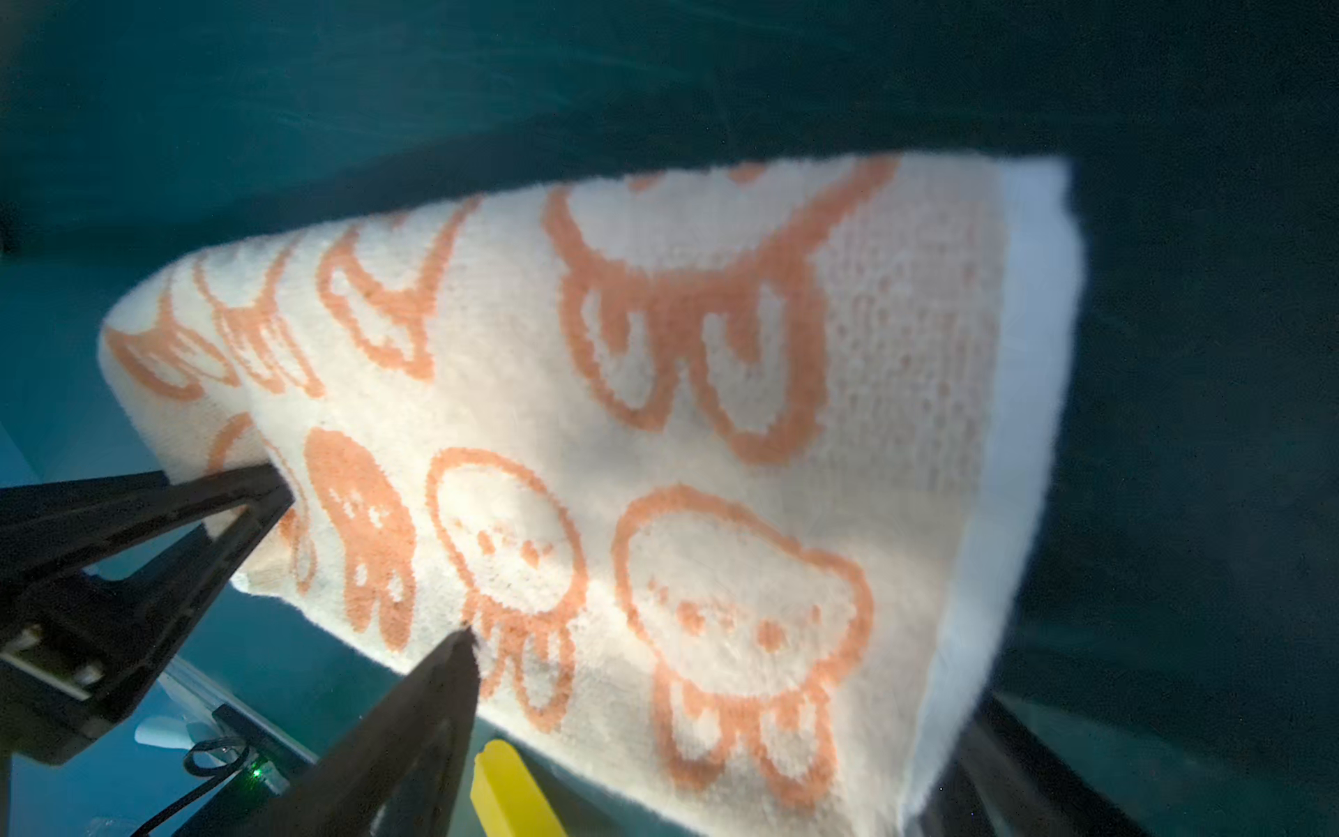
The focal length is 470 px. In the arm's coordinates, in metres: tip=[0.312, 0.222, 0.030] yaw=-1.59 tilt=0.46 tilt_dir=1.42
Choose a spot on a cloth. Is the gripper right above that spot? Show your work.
Cloth: at (657, 423)
Going straight down, the gripper lands at: (664, 661)
Offset right in the picture ~ -0.003 m
Offset up in the picture ~ 0.048 m
Picture right, in the arm's axes = (cos(yaw), sin(yaw)) = (cos(-1.59), sin(-1.59)) = (-0.019, -1.000)
Picture up, in the arm's axes = (-sin(yaw), cos(yaw)) = (1.000, -0.019)
Move = offset right * picture right + offset up * picture up = -0.003 * (-0.019, -1.000) + 0.048 * (1.000, -0.019) = (0.048, 0.002) m
Goal = tip + move = (0.312, 0.222) + (0.048, 0.002) = (0.360, 0.224) m
Distance to move = sqrt(0.048**2 + 0.002**2) = 0.048 m
Lined up (within 0.02 m)? 0.048 >= 0.02, so no
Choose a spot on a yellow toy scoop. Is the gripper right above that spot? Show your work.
Yellow toy scoop: at (513, 809)
Going straight down, the gripper lands at: (664, 661)
Offset right in the picture ~ -0.071 m
Offset up in the picture ~ -0.126 m
Picture right, in the arm's axes = (cos(yaw), sin(yaw)) = (cos(-1.59), sin(-1.59)) = (-0.019, -1.000)
Picture up, in the arm's axes = (-sin(yaw), cos(yaw)) = (1.000, -0.019)
Move = offset right * picture right + offset up * picture up = -0.071 * (-0.019, -1.000) + (-0.126) * (1.000, -0.019) = (-0.125, 0.073) m
Goal = tip + move = (0.312, 0.222) + (-0.125, 0.073) = (0.187, 0.295) m
Distance to move = sqrt((-0.125)**2 + 0.073**2) = 0.145 m
Lined up (within 0.02 m)? 0.145 >= 0.02, so no
